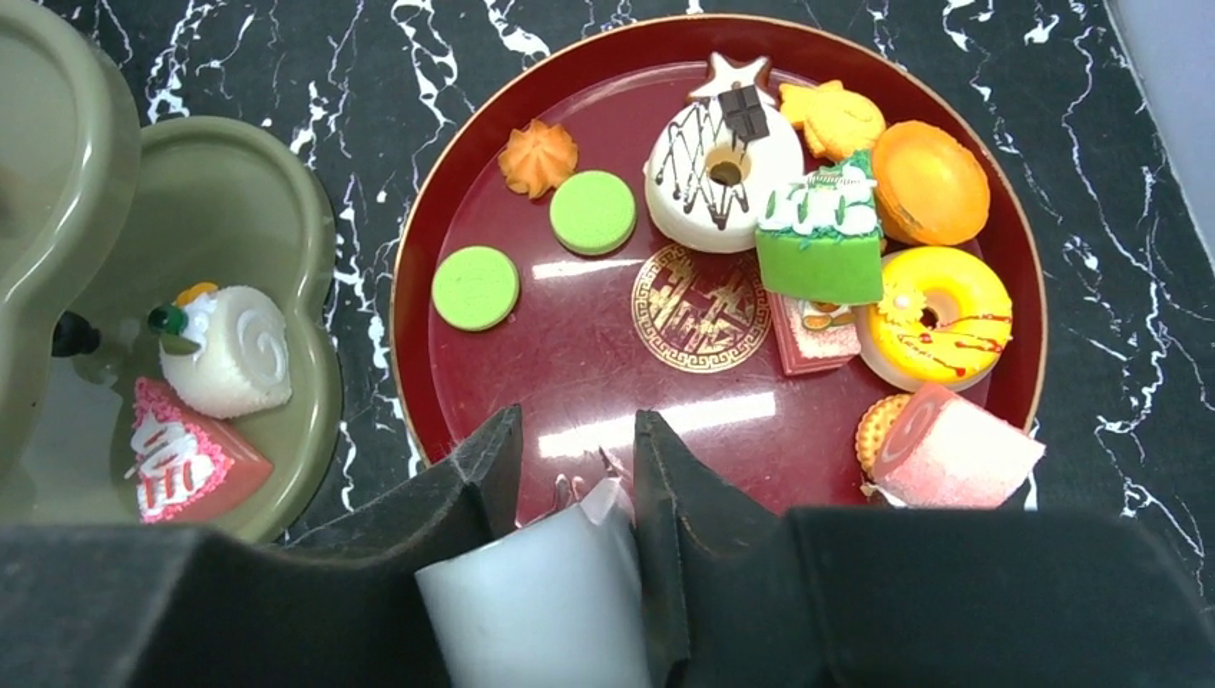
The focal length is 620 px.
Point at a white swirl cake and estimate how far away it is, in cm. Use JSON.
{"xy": [229, 349], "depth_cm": 28.1}
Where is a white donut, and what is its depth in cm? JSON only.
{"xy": [717, 165], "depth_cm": 27.4}
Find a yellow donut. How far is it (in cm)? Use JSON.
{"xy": [932, 308], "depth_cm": 28.7}
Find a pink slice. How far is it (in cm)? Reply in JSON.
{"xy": [179, 456], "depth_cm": 27.9}
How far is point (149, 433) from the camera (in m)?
0.28
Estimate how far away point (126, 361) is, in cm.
33.0
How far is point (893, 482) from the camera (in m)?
0.24
